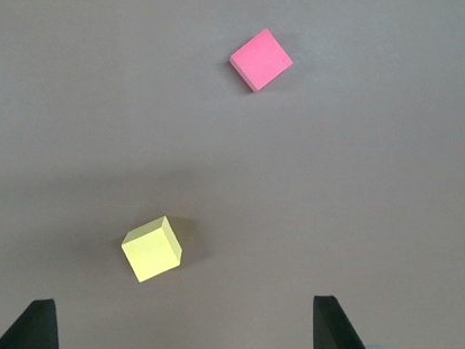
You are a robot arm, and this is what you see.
Which way, and how far, should the hand shift sideways to be centered on the yellow cube? No need to be exact.
Left: 7 cm.

What's the approach distance from the fingertips to the yellow cube? No need to be exact.
42 cm.

